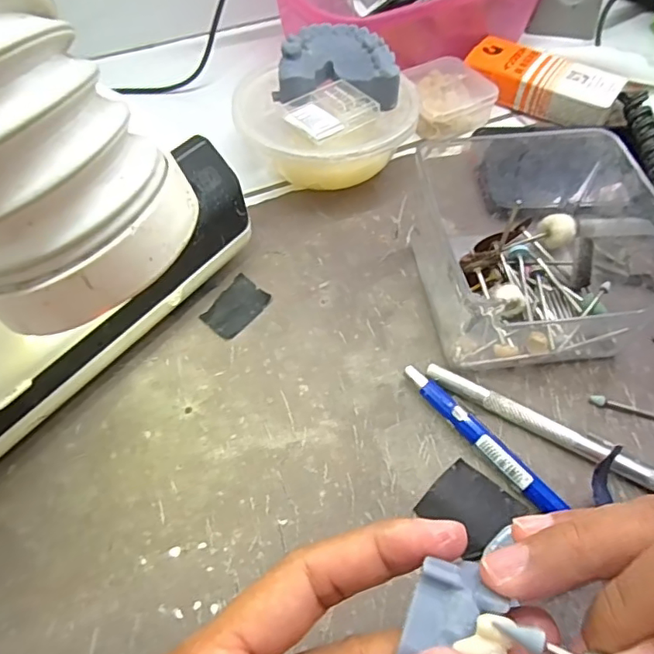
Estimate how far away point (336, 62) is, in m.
0.297
